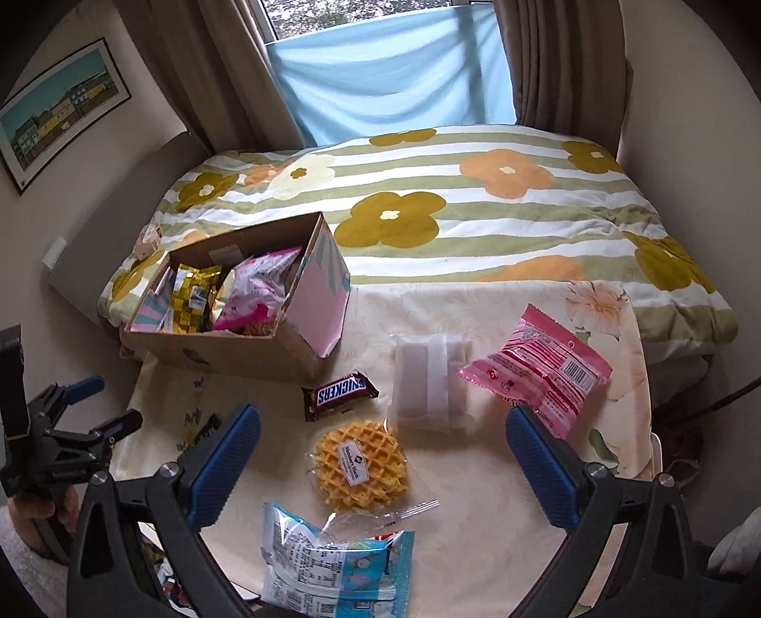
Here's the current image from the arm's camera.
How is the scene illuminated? The scene is lit by soft daylight, with a window visible at the back of the room.
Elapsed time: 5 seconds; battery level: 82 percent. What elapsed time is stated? 5 seconds
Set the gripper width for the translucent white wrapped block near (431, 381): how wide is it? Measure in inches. 2.6 in
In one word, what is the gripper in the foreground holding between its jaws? Nothing
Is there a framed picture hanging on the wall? Yes, a framed picture hangs on the wall at the left.
